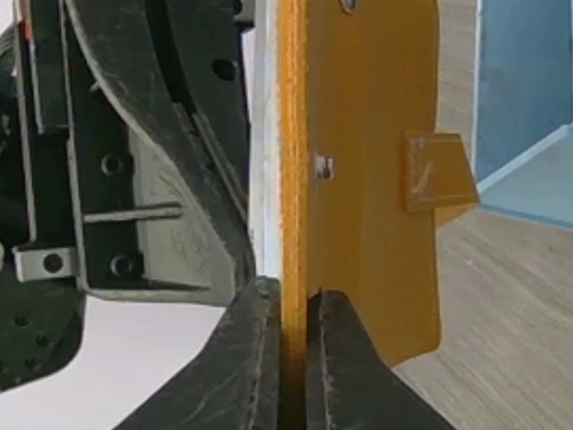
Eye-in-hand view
Question: How far from the camera would you say pixel column 559, row 90 is?
Answer: 38.4 centimetres

Question: I'd like the distance from the camera to pixel column 394, row 64.
Answer: 17.1 centimetres

Question: How far does pixel column 311, row 424 lie from the point of view of this shot?
Answer: 9.0 centimetres

Question: Give the 3D distance separating pixel column 559, row 90 and pixel column 311, row 424.
Answer: 32.3 centimetres

Question: what's the real distance pixel column 349, row 293 to pixel column 381, row 280
Answer: 1.7 centimetres

Question: What distance separates pixel column 527, row 282 from the camera?
Answer: 43.6 centimetres

Question: Estimate the real-world distance between pixel column 394, row 64 and pixel column 476, row 229.
Answer: 33.8 centimetres

Question: distance camera pixel column 349, row 293
Answer: 15.0 centimetres

